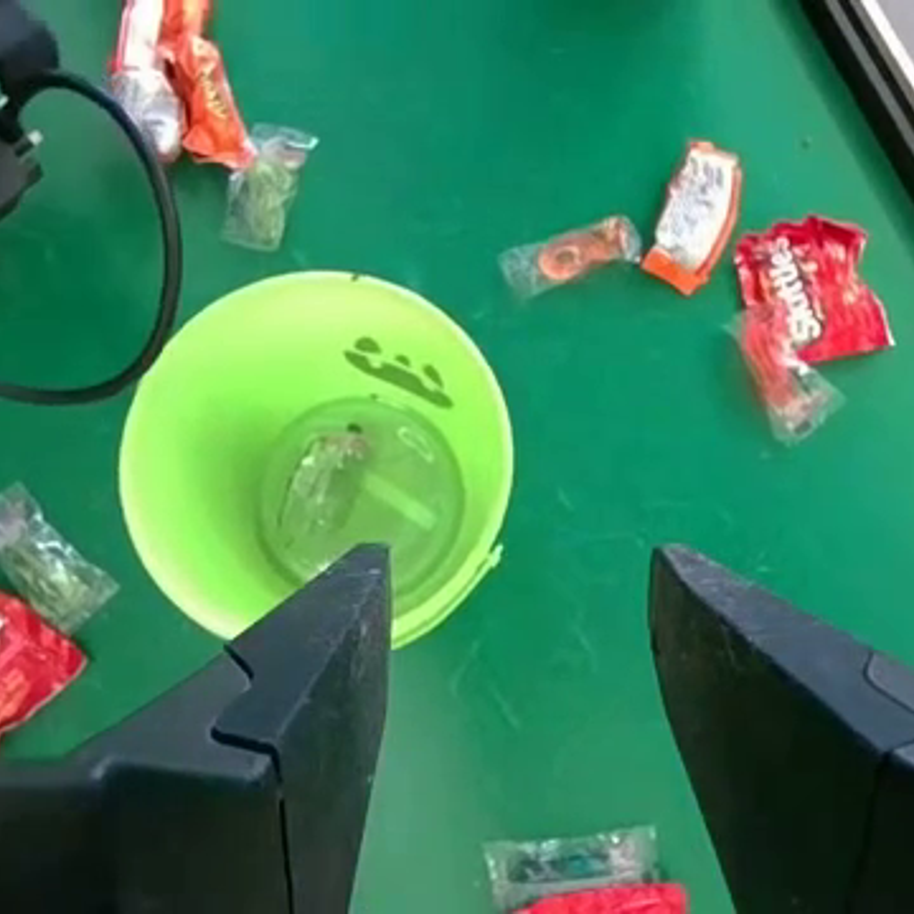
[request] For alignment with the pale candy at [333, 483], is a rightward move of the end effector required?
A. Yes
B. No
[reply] B. No
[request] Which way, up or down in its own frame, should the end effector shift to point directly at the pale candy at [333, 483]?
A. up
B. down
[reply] B. down
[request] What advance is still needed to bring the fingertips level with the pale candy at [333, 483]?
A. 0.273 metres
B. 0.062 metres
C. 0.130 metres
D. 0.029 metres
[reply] A. 0.273 metres
